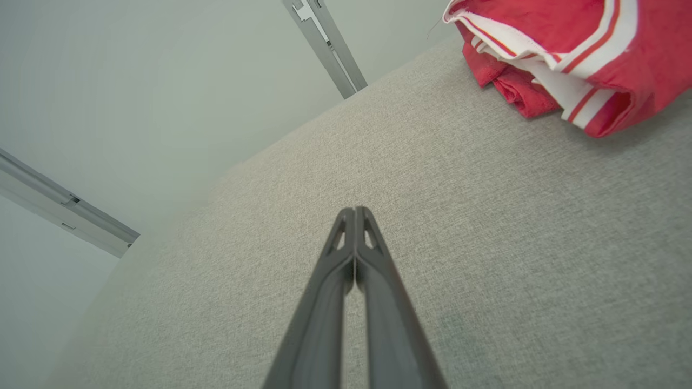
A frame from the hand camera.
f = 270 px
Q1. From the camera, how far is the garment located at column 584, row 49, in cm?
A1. 13.5 centimetres

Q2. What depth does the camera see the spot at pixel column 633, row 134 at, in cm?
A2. 15.0 centimetres

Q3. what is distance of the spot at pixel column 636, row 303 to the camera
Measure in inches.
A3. 4.4 inches

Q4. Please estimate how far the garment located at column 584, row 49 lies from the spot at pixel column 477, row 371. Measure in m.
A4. 0.176 metres

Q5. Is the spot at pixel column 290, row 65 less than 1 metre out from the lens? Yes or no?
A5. Yes

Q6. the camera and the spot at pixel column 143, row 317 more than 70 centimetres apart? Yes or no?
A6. No

